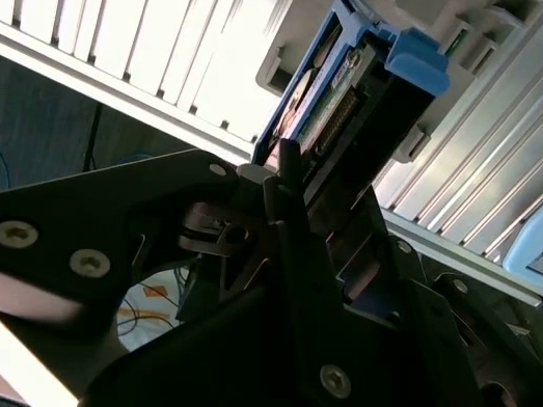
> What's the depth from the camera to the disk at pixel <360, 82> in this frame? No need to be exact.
Close to 13 centimeters.
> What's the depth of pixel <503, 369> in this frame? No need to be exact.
About 10 centimeters from the camera.
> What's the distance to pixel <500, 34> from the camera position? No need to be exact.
Estimated at 40 centimeters.
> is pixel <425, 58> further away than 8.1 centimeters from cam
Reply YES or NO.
YES
